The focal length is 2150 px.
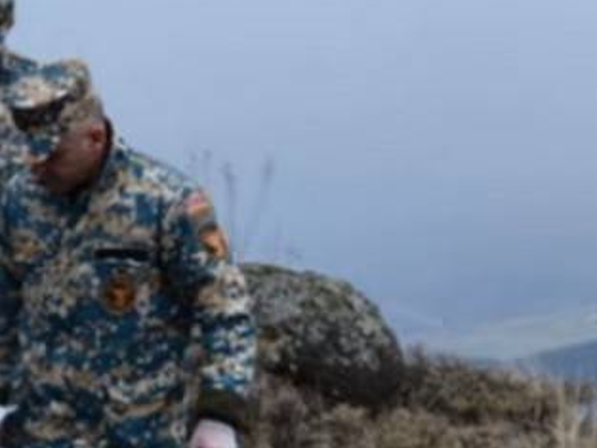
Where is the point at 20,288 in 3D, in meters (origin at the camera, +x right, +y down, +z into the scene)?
(-0.80, 0.19, 6.15)

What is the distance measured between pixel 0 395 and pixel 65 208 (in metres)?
0.69

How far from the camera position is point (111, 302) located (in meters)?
5.88

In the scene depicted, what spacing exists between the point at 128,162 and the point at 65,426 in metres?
0.75

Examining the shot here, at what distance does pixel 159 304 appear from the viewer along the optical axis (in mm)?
5929

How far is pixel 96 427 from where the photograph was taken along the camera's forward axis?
593cm

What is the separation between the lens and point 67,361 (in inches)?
234

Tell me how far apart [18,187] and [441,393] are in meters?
6.93

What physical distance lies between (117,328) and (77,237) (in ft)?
0.91

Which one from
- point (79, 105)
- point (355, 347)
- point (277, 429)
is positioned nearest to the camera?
point (79, 105)

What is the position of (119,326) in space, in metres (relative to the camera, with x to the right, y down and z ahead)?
(-0.49, 0.28, 5.89)

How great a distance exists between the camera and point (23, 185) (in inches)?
238

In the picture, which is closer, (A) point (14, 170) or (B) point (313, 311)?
(A) point (14, 170)

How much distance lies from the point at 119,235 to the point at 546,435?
18.6 ft

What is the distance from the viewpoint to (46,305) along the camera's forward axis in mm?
5986

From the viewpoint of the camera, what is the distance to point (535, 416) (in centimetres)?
1234

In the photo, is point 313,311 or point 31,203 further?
point 313,311

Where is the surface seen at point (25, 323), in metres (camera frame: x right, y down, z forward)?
(-0.77, 0.28, 6.08)

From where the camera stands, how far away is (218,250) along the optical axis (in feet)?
19.2

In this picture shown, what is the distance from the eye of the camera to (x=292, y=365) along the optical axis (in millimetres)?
12185

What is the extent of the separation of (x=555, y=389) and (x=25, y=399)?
22.9 feet

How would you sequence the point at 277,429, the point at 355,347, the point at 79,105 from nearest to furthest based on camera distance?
the point at 79,105, the point at 277,429, the point at 355,347

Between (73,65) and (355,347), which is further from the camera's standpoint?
(355,347)
